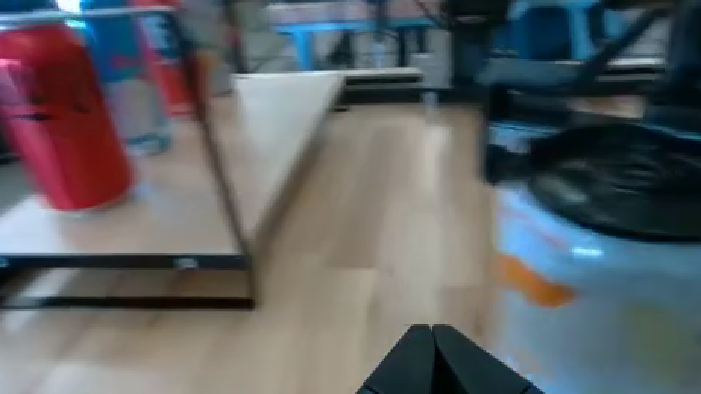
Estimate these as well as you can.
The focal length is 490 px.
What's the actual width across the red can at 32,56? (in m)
0.06 m.
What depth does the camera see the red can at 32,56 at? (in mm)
285 mm.
